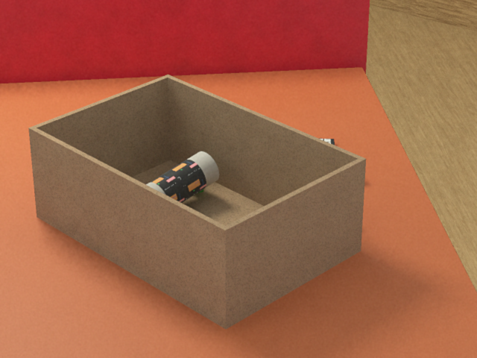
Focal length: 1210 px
Find the distance between point (43, 215) and the camera. (in cm)
approx. 266 centimeters
Which one's further back, point (237, 256) or point (168, 100)?
point (168, 100)
Point (403, 7) — depth? (in cm)
approx. 643 centimeters
When you look at this picture and think about how far things are from the camera, which would you say is nearer, point (69, 100) or point (302, 228)?
point (302, 228)
If I'm looking through this camera, how far away is point (261, 254)? (in cm)
approx. 231 centimeters
In the actual world, point (237, 256) is how far from point (69, 100)? (in cm)
approx. 112 centimeters
What distance is there between point (302, 228) and point (168, 100)? (in cm)
approx. 61 centimeters
how far apart point (403, 7) and point (43, 215)
(in cm)
approx. 411 centimeters
